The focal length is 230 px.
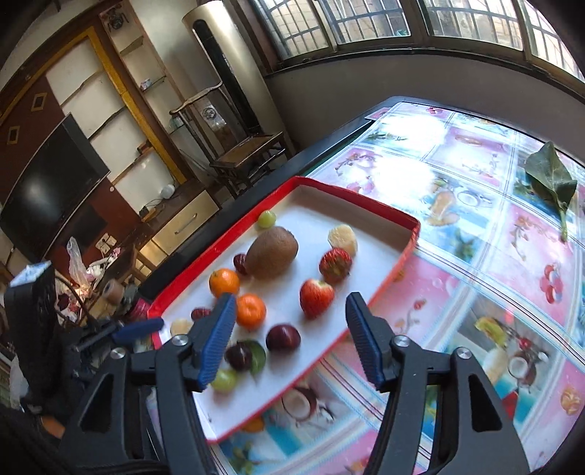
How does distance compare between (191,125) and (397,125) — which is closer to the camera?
(397,125)

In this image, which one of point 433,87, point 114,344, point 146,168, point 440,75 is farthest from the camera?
point 146,168

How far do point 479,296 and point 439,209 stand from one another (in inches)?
4.61

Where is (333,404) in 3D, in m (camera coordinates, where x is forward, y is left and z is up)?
(0.141, -0.035, -0.130)

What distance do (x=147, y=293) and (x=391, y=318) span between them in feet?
1.18

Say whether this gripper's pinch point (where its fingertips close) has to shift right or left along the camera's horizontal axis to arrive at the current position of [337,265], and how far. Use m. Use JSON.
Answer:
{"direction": "right", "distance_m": 0.042}

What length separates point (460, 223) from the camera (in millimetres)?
198

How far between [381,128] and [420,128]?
82mm

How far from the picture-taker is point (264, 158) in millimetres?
1377

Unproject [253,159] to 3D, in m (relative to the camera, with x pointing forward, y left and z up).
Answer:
(1.273, 0.219, 0.484)

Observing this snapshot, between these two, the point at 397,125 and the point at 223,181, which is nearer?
the point at 397,125

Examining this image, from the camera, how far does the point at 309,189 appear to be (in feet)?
1.02

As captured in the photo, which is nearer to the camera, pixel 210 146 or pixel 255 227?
pixel 255 227

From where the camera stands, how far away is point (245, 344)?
0.19 m

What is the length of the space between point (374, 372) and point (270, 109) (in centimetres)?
193.5

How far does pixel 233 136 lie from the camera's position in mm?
1501

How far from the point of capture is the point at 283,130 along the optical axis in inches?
71.21

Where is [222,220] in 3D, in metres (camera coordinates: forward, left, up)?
(0.364, 0.112, 0.033)

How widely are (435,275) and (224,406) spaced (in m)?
0.23

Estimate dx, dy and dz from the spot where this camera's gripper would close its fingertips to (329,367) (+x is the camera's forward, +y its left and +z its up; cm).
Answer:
(3.6, -3.2, -6.9)

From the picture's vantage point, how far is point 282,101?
1682 mm

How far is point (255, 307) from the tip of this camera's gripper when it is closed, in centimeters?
8.4

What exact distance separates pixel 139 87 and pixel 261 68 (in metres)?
1.03

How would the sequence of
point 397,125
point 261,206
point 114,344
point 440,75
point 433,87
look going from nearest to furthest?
point 114,344 < point 261,206 < point 397,125 < point 440,75 < point 433,87

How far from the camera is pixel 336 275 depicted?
7.88 inches

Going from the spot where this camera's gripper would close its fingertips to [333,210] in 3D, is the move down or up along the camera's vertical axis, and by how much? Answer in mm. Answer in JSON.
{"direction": "up", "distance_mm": 75}

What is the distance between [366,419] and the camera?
0.406 feet
